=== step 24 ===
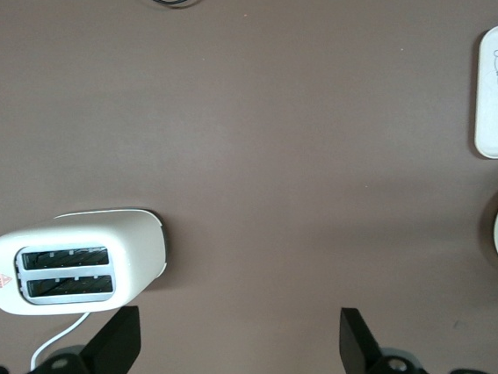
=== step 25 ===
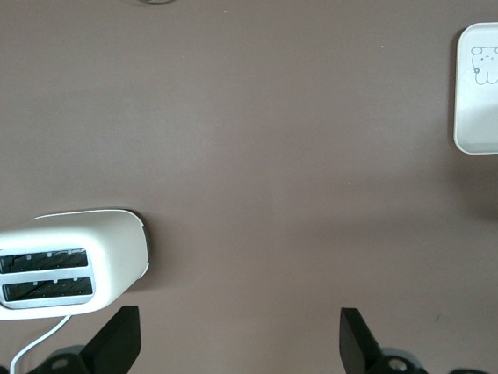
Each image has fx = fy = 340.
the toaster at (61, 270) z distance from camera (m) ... 0.486
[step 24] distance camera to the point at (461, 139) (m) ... 0.585
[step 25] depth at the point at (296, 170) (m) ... 0.608
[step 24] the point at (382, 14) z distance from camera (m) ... 0.578
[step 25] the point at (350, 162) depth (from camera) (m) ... 0.604
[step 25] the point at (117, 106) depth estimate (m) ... 0.609
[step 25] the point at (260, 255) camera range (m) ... 0.624
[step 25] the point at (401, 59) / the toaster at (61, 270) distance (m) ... 0.639
